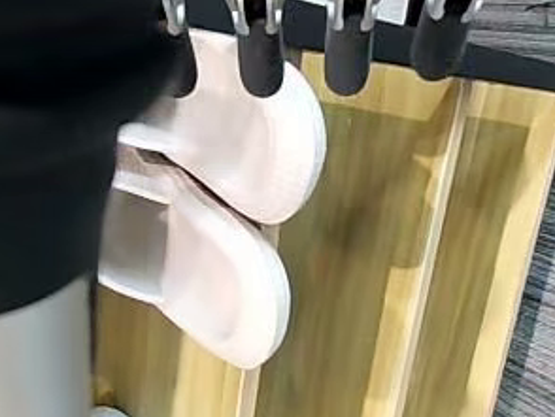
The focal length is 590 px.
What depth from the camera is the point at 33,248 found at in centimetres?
5.2

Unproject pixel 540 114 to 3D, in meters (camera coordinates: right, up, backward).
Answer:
(0.252, 0.091, -0.583)

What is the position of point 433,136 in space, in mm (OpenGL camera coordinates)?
(121, 55, -463)

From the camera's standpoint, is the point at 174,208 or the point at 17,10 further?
the point at 174,208

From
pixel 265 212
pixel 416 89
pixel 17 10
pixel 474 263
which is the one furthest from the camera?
pixel 474 263

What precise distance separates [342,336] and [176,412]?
173mm

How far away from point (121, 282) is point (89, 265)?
343mm

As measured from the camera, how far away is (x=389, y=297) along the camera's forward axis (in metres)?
0.50

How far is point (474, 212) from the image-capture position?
24.72 inches

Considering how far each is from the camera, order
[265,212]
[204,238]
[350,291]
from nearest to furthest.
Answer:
[265,212] < [204,238] < [350,291]

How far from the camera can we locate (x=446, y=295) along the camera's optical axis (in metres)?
0.66

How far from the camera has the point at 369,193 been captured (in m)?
0.50

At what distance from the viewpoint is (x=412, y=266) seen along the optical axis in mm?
486

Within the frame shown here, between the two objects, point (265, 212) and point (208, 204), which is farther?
point (208, 204)

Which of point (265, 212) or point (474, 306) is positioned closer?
point (265, 212)

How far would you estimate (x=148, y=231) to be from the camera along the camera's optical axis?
1.301 ft

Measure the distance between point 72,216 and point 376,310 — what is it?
0.48 m

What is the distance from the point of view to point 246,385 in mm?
381

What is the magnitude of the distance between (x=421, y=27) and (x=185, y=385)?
13.44 inches

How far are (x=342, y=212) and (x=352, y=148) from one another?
5.7cm

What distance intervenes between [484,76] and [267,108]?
0.20 m

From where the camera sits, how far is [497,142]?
607 mm

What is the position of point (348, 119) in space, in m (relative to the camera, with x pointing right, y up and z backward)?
(0.061, 0.076, -0.507)
